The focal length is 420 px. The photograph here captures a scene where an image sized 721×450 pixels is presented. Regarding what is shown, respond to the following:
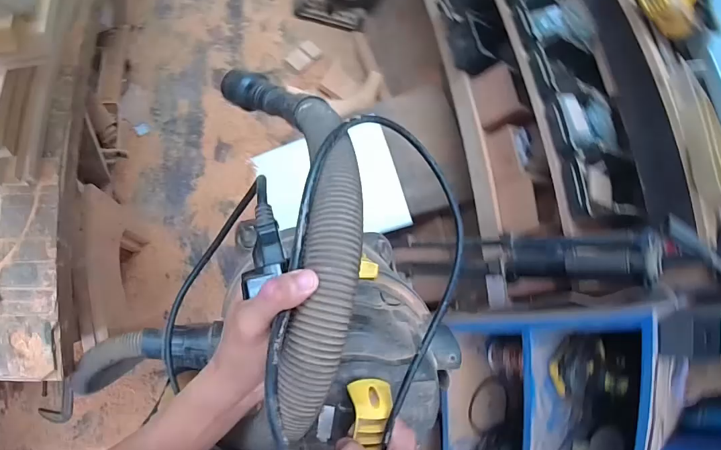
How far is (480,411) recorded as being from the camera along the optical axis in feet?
2.777

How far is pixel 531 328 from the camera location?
0.643 meters

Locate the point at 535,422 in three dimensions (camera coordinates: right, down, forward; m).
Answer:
(0.319, 0.331, 0.618)

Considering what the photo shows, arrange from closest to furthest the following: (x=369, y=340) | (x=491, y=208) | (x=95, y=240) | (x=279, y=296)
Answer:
(x=279, y=296) < (x=369, y=340) < (x=95, y=240) < (x=491, y=208)

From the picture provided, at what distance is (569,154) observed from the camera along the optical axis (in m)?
0.752

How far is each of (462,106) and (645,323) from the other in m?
0.786

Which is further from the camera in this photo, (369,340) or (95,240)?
(95,240)

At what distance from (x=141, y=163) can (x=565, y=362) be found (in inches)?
52.67

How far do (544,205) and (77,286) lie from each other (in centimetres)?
107.9

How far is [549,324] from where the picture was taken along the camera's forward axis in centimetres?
63.5

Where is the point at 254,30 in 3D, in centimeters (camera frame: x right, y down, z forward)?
(-41.6, -83.3, 157.4)

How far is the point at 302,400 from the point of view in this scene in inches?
10.72

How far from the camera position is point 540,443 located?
2.013 feet

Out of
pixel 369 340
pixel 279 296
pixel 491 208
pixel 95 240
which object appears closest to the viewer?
pixel 279 296

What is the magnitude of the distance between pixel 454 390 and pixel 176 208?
3.434 feet

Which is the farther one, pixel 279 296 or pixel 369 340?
pixel 369 340

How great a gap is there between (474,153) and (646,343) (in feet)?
2.337

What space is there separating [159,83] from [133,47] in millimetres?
185

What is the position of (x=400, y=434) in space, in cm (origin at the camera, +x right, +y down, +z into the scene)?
(4.5, 20.2, 36.7)

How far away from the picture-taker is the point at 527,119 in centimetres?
92.6

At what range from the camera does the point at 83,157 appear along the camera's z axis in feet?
2.932

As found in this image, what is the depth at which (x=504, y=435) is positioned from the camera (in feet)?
2.805
